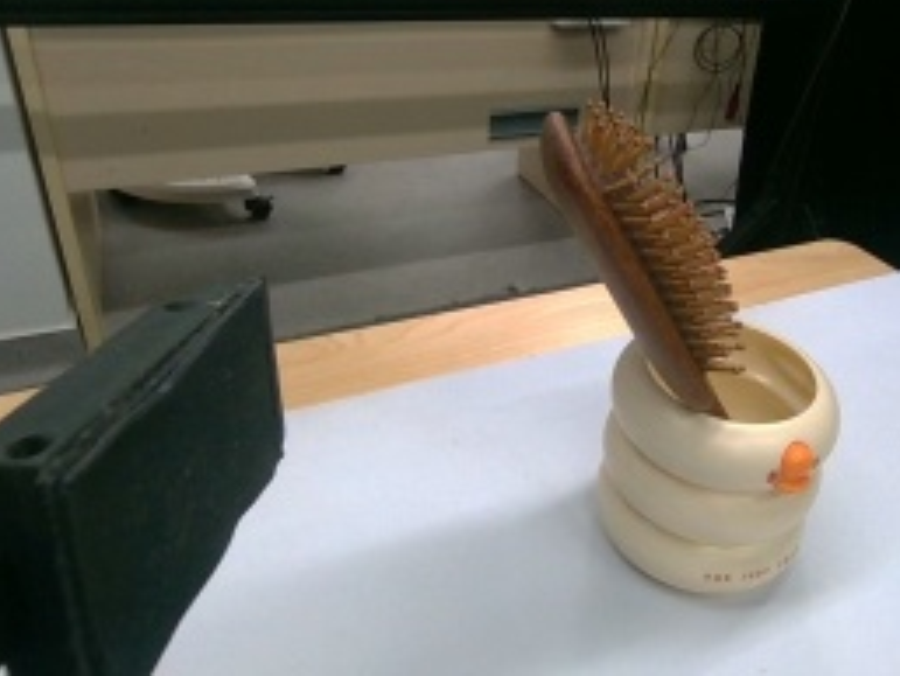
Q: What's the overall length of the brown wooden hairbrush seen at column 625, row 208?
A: 10.7 centimeters.
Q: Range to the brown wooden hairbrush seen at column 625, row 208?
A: 26.2 centimeters.
